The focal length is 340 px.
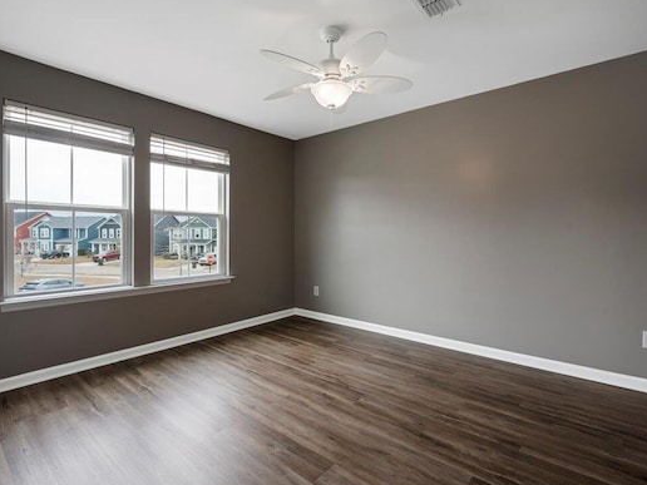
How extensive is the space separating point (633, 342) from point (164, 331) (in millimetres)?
4056

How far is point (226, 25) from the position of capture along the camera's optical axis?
217 cm

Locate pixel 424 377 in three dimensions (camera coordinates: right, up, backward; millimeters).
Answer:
(829, -1117, -2797)

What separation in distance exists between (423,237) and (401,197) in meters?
0.52

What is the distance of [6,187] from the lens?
8.22 ft

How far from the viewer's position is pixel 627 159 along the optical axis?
2.60 meters

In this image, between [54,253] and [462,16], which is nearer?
[462,16]

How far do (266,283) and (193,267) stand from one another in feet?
3.38

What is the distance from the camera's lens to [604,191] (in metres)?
2.69

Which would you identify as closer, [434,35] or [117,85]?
[434,35]

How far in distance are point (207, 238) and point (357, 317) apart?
206 cm

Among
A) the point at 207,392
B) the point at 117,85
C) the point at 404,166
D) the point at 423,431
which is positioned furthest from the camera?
the point at 404,166

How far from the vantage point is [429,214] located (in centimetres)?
362

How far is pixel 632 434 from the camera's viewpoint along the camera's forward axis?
2037mm

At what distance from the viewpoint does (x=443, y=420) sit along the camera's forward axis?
2171 millimetres

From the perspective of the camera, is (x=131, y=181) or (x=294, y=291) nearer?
(x=131, y=181)

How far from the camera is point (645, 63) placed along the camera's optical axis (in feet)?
8.29

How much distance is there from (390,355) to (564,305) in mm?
1551

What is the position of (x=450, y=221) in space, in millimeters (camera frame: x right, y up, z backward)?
(1300, 218, -3474)

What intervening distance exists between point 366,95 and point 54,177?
9.27 feet

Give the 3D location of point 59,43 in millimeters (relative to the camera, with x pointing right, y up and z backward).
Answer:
(-1860, 1403, -2339)

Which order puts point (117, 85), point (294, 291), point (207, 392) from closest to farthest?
point (207, 392) → point (117, 85) → point (294, 291)

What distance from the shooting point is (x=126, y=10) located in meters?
2.02
